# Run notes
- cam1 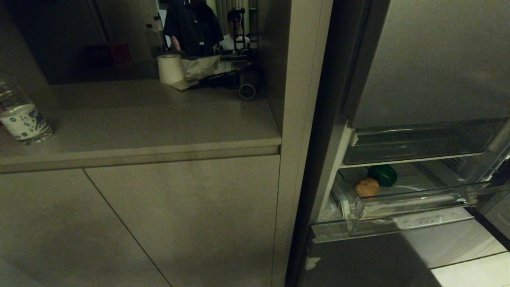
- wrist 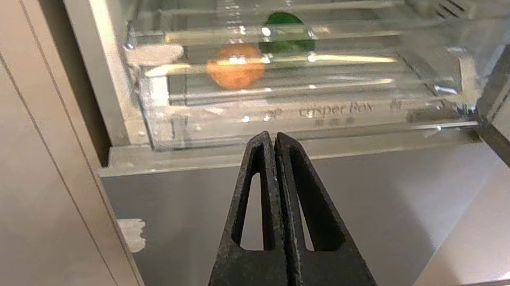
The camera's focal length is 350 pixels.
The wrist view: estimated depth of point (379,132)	21.0 inches
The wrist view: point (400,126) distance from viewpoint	21.1 inches
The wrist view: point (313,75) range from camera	20.2 inches
